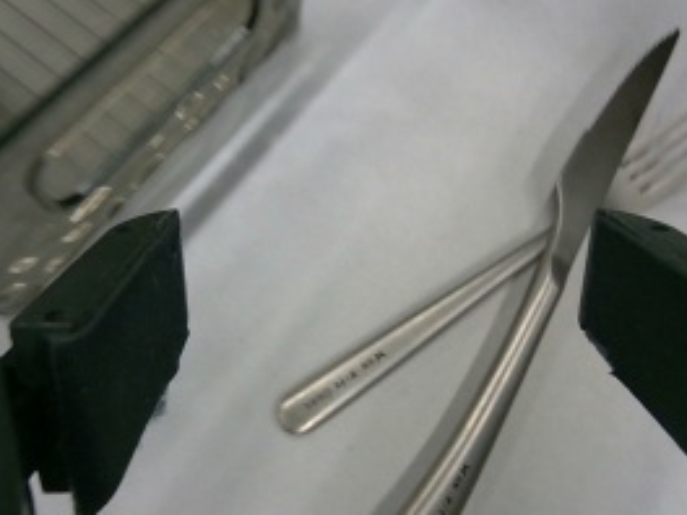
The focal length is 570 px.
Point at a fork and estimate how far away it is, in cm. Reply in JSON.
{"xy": [664, 159], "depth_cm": 22.5}
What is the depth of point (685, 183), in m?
0.23
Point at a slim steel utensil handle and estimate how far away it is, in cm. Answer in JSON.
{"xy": [347, 378], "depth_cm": 18.1}
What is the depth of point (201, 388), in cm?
17.4
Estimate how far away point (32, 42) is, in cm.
20.0
